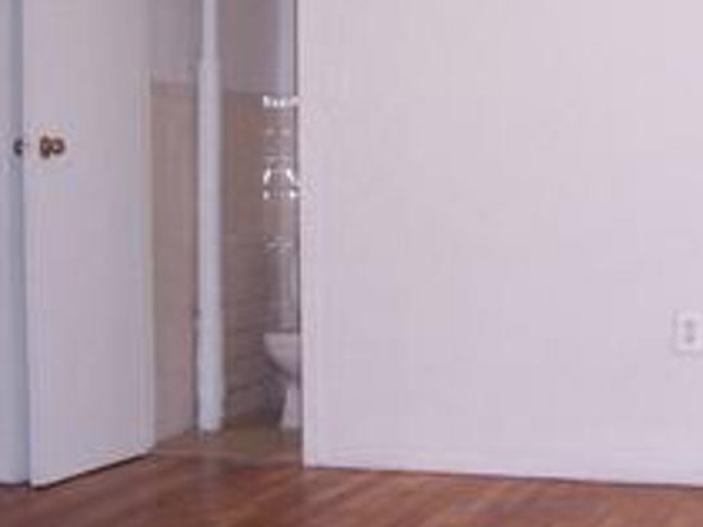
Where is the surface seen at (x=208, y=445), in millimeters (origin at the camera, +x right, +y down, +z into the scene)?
(-485, 619, 4523)

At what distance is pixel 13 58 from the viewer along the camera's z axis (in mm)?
3925

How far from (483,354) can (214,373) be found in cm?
125

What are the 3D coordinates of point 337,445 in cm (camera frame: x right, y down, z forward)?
(-4, 57, 413)

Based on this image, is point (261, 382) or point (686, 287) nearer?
point (686, 287)

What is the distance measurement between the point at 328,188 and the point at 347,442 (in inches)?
31.5

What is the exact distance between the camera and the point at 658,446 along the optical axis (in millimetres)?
3770

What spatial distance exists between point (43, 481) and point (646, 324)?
71.5 inches

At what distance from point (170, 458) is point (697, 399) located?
1716mm

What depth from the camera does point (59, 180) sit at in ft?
13.0

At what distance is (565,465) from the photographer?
3.87m

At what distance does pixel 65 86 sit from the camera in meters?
3.97

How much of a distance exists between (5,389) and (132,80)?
1.06 metres

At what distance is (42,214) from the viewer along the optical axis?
3.91 m

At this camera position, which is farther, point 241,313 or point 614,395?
point 241,313

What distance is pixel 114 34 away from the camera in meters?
4.18

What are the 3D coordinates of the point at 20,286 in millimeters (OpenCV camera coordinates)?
(-978, 66, 3980)

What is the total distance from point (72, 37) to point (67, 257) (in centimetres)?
66

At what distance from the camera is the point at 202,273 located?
4.81 metres

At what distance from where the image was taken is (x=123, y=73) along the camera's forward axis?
423 cm

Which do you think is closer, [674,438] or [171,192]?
[674,438]
